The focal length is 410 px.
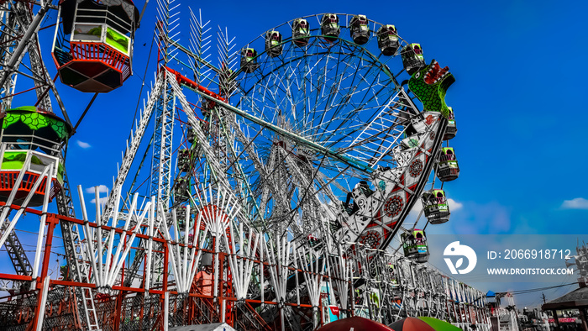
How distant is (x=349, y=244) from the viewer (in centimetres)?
1855

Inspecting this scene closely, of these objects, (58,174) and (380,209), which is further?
(380,209)

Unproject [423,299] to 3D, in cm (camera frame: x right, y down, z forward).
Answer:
(727, 750, 2320)

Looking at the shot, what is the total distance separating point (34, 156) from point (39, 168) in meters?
0.42

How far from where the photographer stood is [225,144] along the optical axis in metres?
24.6

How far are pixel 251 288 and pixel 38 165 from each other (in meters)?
9.98

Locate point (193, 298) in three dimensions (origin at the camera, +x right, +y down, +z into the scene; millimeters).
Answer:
(-3281, 4352, 13539)

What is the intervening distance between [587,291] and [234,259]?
1396 cm

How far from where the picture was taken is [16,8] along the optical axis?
51.8ft

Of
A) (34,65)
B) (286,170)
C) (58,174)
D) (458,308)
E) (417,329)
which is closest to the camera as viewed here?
(417,329)

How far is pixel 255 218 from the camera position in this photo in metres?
23.7

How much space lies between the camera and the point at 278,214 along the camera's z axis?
22.6 m

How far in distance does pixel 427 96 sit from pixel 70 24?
1792 centimetres

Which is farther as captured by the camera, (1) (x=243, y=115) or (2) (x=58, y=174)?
(1) (x=243, y=115)

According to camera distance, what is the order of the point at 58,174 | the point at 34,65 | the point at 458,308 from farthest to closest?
the point at 458,308, the point at 34,65, the point at 58,174

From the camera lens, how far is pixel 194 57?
26094mm

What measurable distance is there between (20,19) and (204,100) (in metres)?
12.1

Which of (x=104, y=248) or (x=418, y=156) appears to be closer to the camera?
(x=104, y=248)

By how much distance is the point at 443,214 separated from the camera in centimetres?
2453

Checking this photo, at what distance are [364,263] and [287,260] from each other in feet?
20.2

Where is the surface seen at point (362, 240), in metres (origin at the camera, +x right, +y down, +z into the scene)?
(4.09, 4.49, 24.77)

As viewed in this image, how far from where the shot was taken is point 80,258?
56.7 ft

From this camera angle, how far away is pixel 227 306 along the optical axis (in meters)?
12.1
